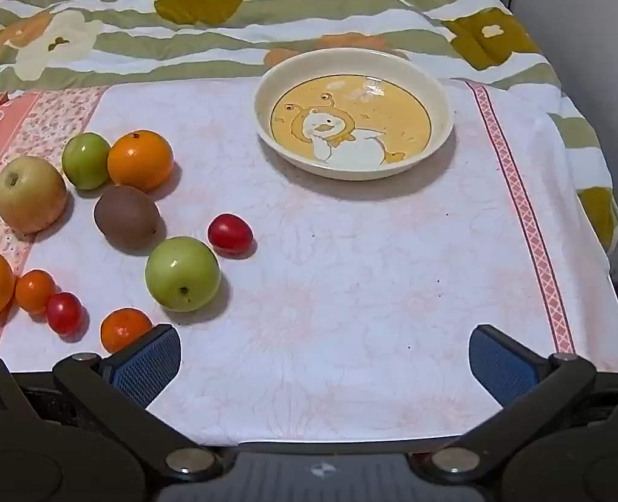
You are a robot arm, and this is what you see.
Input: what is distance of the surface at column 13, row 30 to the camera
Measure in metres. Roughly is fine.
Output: ~0.96 meters
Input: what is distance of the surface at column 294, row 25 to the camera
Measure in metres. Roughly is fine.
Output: ~0.87 meters
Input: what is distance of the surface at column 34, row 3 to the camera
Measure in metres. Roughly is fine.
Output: ~1.11 meters
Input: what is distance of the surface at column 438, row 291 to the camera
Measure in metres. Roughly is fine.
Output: ~0.34 meters
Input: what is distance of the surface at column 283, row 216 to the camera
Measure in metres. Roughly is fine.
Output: ~0.38 meters
